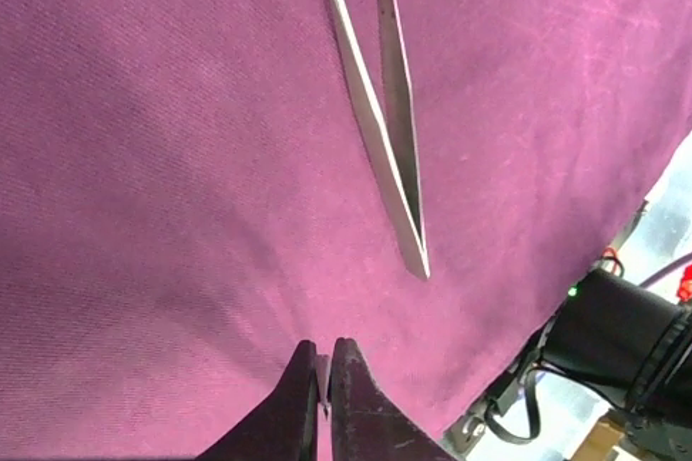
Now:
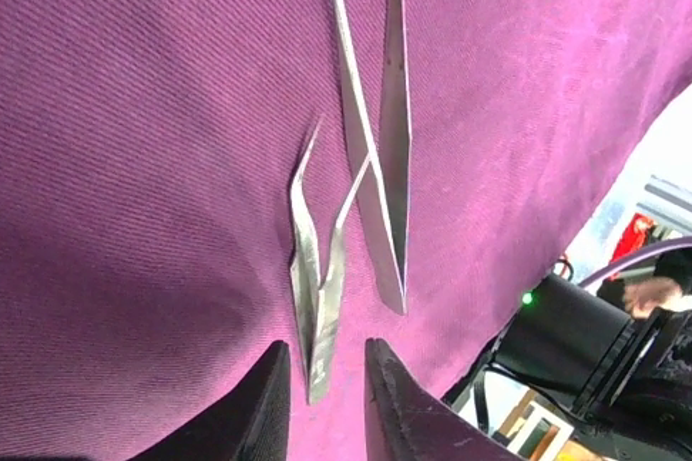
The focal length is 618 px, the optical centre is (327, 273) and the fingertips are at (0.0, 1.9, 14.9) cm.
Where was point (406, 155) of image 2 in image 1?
[408, 107]
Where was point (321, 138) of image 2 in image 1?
[320, 83]
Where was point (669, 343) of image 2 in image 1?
out of view
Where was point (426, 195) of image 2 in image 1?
[442, 162]
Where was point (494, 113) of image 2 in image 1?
[507, 82]
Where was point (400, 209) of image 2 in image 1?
[410, 166]
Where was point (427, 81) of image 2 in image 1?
[427, 40]
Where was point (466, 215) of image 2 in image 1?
[492, 192]
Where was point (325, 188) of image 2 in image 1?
[329, 136]
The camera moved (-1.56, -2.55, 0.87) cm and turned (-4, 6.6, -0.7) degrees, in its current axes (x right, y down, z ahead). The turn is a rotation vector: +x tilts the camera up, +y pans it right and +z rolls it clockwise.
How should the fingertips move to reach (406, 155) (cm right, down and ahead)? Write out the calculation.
Same point in image 1: (408, 107)
Lens distortion: small
With the camera's turn undone = (408, 107) rotated by (4, -6.6, 0.7) degrees = (340, 62)
Shift in y = 62 − 155 = -93 px
Pixels from centre = 62 − 273 = -211 px
Depth = (focal length × move down − pixels from centre × move ahead) ÷ shift = (618 × (-2.55) − (-211) × 0.87) ÷ (-93) = (-1575.9 − (-183.57)) ÷ (-93) = -1392.33 ÷ (-93) = 15.0 cm
Right of the camera = (x − centre x) × depth ÷ focal length = (406 − 327) × 15.0 ÷ 618 = 1.9 cm
Down from the camera = (y − centre y) × depth ÷ focal length = (155 − 273) × 15.0 ÷ 618 = -2.9 cm
From the fingertips = (right, down, depth) − fingertips = (1.9, -2.9, 15.0) − (0.0, 1.9, 14.9) = (1.9, -4.8, 0.1) cm
If I closed now, would that point be between the fingertips? no
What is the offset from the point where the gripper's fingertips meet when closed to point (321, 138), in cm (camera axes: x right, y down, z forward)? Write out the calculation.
Same point in image 1: (320, 83)
Lens distortion: small
With the camera's turn undone = (320, 83) rotated by (4, -6.6, 0.7) degrees = (250, 32)
Shift in y = 32 − 138 = -106 px
Pixels from centre = 32 − 273 = -241 px
Depth = (focal length × move down − pixels from centre × move ahead) ÷ shift = (618 × (-2.55) − (-241) × 0.87) ÷ (-106) = (-1575.9 − (-209.67)) ÷ (-106) = -1366.23 ÷ (-106) = 12.9 cm
Right of the camera = (x − centre x) × depth ÷ focal length = (321 − 327) × 12.9 ÷ 618 = -0.1 cm
Down from the camera = (y − centre y) × depth ÷ focal length = (138 − 273) × 12.9 ÷ 618 = -2.8 cm
From the fingertips = (right, down, depth) − fingertips = (-0.1, -2.8, 12.9) − (0.0, 1.9, 14.9) = (-0.1, -4.7, -2.0) cm
If I closed now, would that point be between the fingertips? no
